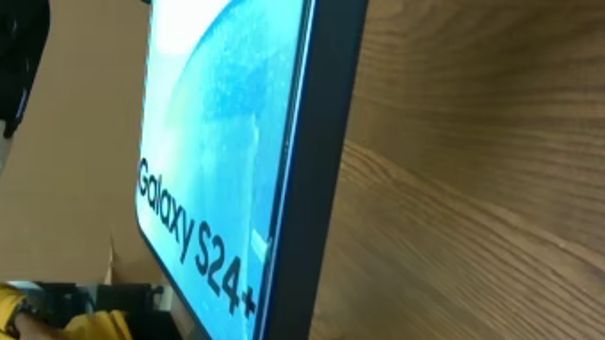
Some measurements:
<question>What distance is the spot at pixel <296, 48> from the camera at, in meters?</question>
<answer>0.068</answer>
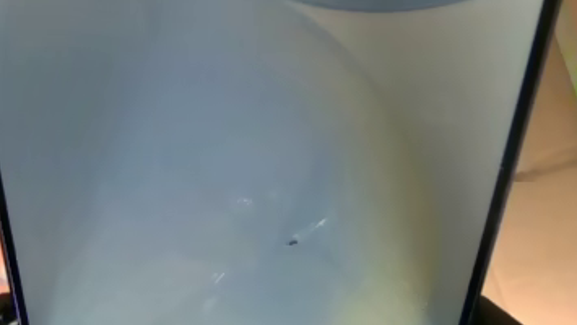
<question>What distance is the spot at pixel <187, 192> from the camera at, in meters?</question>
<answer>0.077</answer>
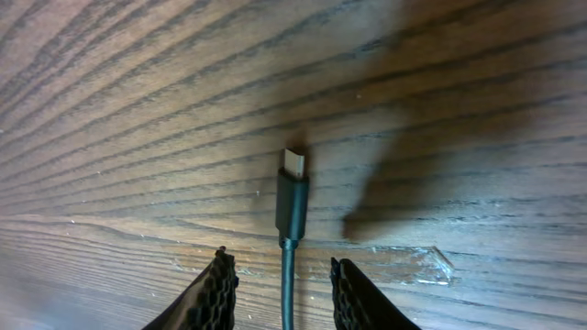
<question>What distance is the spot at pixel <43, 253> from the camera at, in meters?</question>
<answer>0.216</answer>
